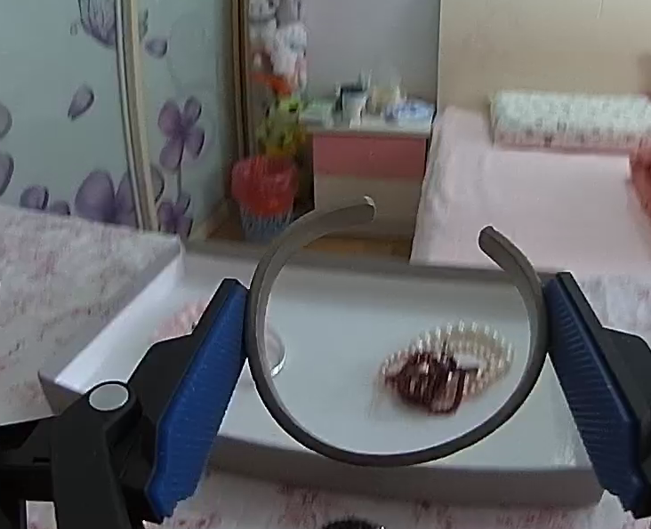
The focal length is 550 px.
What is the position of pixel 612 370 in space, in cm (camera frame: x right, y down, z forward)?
(4.6, 2.0, 8.1)

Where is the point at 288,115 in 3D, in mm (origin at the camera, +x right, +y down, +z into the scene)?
(-155, -597, 2160)

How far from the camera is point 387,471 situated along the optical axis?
257 mm

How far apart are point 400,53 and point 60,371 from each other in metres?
2.134

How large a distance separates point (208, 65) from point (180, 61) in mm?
231

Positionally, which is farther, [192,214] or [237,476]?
[192,214]

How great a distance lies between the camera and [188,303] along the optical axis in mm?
445

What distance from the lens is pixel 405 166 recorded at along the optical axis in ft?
6.612

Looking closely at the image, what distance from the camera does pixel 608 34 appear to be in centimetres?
184.1

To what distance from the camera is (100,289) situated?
0.465 metres

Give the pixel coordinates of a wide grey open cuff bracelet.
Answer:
[391, 444]

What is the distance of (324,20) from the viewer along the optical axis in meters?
2.182

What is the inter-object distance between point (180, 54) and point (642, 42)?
71.98 inches

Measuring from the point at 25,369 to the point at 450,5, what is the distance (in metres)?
2.076

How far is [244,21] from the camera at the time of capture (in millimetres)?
2233

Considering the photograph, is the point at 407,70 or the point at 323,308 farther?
the point at 407,70

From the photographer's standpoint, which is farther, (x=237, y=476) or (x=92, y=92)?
(x=92, y=92)

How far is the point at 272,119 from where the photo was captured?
219.9 cm
